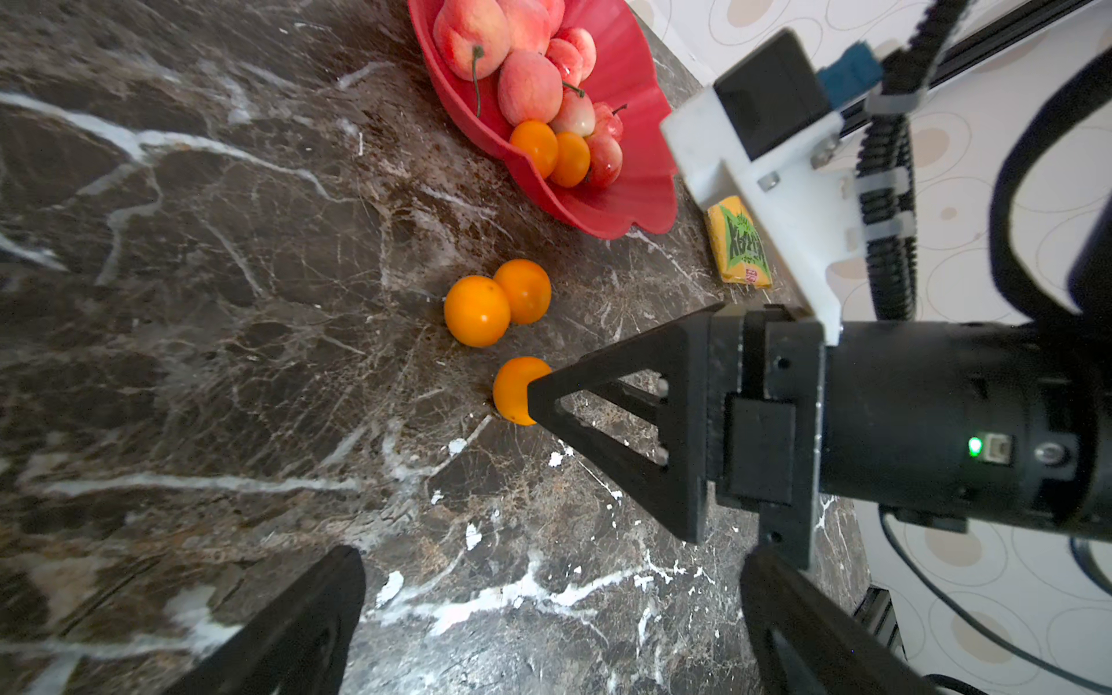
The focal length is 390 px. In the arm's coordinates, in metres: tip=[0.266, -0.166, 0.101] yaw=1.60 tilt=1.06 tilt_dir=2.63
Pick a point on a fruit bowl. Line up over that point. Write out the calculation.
Fruit bowl: at (639, 201)
Going straight down, the gripper lands at: (398, 545)
Gap right in the image ≈ 0.144 m
Gap up in the image ≈ 0.221 m
Image right, in the arm's axes = (cos(yaw), sin(yaw)) = (cos(1.60), sin(1.60)) = (-0.029, 1.000)
Image up, in the arm's axes = (-sin(yaw), cos(yaw)) = (-1.000, -0.029)
Move = gap right * image right + gap up * image up = 0.144 * (-0.029, 1.000) + 0.221 * (-1.000, -0.029) = (-0.225, 0.138) m
New position = tip + move = (0.266, -0.166) + (-0.225, 0.138) = (0.041, -0.028) m
Length of the move = sqrt((-0.225)^2 + 0.138^2) = 0.264 m
Lined up before the move (within 0.02 m)? 0.264 >= 0.02, so no
